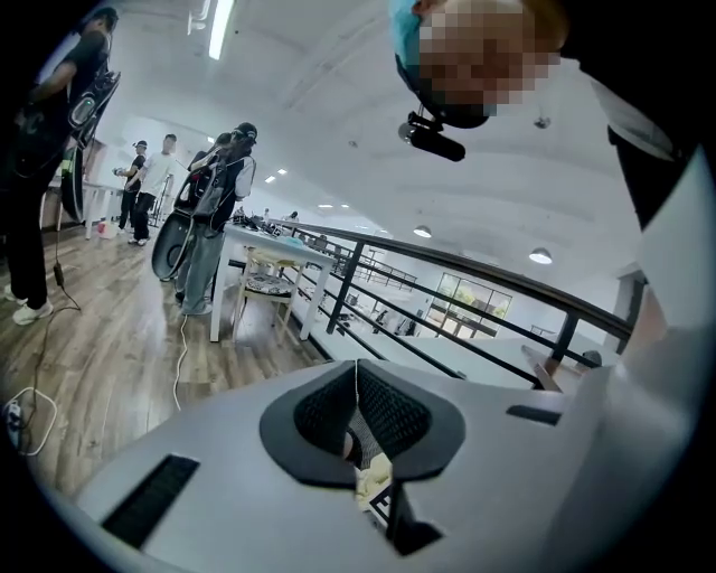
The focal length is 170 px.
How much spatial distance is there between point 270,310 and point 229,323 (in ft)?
1.743

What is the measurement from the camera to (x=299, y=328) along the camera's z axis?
1.572m

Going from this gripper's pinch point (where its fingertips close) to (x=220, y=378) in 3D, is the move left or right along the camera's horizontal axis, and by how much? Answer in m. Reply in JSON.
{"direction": "left", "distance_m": 0.734}

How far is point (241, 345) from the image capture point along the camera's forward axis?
1013 millimetres

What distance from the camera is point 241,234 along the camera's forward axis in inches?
31.89

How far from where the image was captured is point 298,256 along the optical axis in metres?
1.064

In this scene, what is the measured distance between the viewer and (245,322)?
1.291m

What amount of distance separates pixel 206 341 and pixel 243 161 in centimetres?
126.3

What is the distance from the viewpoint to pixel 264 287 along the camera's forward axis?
3.356 ft

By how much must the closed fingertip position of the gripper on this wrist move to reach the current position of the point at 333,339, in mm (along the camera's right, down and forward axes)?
(-197, 446, 1284)

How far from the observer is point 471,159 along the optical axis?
2.619 metres

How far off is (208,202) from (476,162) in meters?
4.356

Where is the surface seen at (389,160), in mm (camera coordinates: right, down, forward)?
(857, -3069, 3706)

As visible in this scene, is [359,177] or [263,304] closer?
[263,304]

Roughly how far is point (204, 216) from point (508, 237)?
23.174ft

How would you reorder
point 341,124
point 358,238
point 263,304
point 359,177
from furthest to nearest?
point 359,177 > point 341,124 > point 263,304 > point 358,238

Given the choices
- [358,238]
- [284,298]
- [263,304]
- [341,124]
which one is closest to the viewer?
[284,298]

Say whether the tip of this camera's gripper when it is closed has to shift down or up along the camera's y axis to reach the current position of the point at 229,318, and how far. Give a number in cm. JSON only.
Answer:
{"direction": "down", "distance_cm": 26.6}

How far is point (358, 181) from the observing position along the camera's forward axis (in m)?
4.111

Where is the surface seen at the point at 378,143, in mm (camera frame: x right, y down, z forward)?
(519, -3162, 3226)

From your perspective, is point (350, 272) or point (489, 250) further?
point (489, 250)

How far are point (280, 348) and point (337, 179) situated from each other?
4.025 m

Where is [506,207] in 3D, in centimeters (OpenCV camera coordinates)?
(386.1, -190.3, 328.4)

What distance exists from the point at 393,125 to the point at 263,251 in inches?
140.41

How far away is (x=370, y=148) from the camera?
344.9 centimetres

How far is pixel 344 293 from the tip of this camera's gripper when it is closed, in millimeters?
1289

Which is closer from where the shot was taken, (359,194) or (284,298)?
(284,298)
